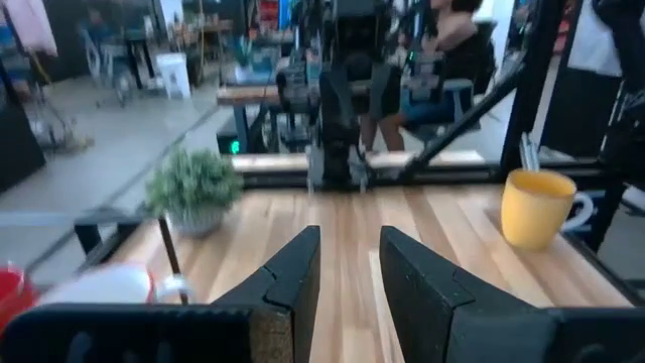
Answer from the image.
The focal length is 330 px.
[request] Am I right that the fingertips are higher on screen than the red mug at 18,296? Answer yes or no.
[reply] yes
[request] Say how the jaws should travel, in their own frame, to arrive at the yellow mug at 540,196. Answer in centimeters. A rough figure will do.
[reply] 28 centimeters right, 11 centimeters down, 32 centimeters forward
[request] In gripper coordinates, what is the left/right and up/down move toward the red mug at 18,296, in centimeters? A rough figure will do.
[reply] 25 centimeters left, 12 centimeters down
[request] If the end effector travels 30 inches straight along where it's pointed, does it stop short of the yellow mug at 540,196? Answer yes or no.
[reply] no
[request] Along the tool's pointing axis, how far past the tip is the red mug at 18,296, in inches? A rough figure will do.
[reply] approximately 4 inches
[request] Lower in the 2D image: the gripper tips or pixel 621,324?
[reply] pixel 621,324
